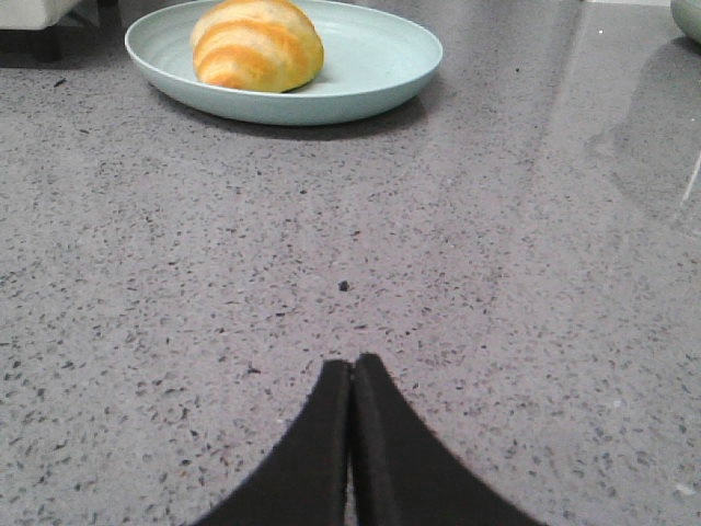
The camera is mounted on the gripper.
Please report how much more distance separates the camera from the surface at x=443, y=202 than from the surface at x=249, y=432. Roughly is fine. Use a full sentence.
The front-to-back separation from the surface at x=249, y=432 back to the surface at x=443, y=202 is 0.10 m.

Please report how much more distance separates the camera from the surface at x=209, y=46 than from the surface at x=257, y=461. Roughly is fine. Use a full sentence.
The front-to-back separation from the surface at x=257, y=461 back to the surface at x=209, y=46 is 0.17 m.

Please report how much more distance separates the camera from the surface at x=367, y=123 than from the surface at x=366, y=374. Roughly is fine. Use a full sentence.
The front-to-back separation from the surface at x=366, y=374 back to the surface at x=367, y=123 is 0.22 m.

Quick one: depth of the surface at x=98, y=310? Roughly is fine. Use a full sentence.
Measured from the camera, the surface at x=98, y=310 is 0.19 m away.

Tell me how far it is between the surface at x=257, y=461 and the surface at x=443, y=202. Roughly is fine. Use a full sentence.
A string stretched from the surface at x=257, y=461 to the surface at x=443, y=202 would measure 0.15 m.

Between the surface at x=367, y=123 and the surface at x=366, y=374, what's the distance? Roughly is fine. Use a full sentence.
The direct distance between the surface at x=367, y=123 and the surface at x=366, y=374 works out to 0.24 m.

